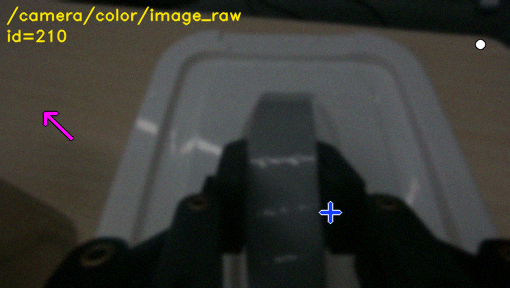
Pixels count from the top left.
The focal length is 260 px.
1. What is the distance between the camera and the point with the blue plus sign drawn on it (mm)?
75
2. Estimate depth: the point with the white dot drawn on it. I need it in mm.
257
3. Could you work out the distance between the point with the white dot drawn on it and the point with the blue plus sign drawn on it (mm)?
293
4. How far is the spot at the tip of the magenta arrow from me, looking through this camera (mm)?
285
